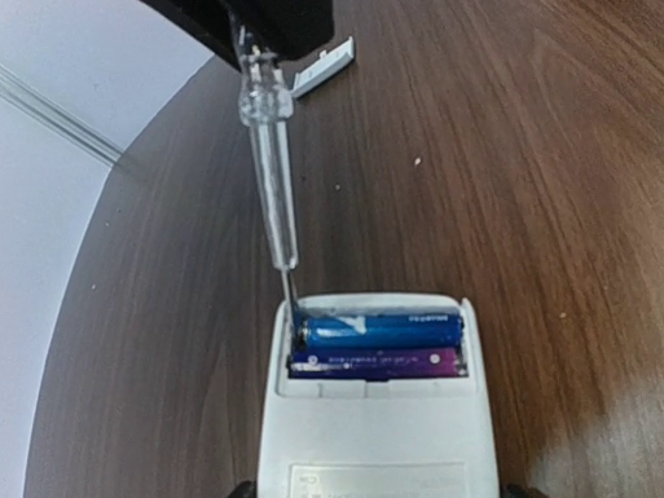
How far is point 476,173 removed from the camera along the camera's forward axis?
0.146 meters

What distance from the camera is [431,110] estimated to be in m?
0.180

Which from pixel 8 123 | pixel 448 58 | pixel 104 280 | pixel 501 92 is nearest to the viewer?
pixel 501 92

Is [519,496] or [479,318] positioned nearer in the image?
[519,496]

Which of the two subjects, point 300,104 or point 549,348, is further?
point 300,104

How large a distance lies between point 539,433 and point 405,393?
0.117 ft

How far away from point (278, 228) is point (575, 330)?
7.9cm

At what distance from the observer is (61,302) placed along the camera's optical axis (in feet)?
1.787

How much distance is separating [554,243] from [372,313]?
2.21 inches

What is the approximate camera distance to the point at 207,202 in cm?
29.5

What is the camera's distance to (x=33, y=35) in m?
0.548

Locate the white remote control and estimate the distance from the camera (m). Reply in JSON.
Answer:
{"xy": [377, 489], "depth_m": 0.080}

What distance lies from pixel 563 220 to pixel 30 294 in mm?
656

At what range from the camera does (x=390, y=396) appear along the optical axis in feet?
0.318

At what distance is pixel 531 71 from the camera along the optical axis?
0.151 m

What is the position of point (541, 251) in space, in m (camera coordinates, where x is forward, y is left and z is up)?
(0.115, -0.060, 0.000)

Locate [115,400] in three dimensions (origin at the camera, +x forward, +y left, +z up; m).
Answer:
(0.265, 0.152, -0.101)

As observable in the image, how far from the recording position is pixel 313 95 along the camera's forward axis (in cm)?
26.6
